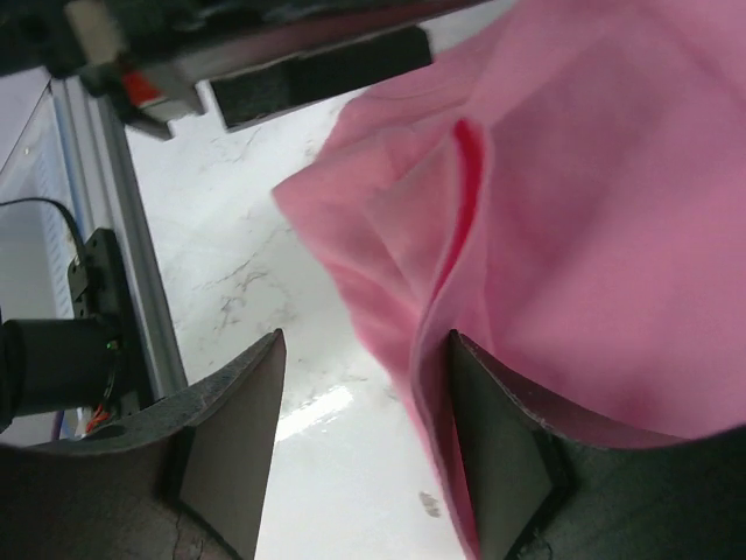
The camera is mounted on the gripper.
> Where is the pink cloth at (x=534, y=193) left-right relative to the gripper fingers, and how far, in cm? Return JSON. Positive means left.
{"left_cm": -5.9}
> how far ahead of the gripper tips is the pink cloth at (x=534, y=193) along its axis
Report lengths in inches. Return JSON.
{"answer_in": 1.7}
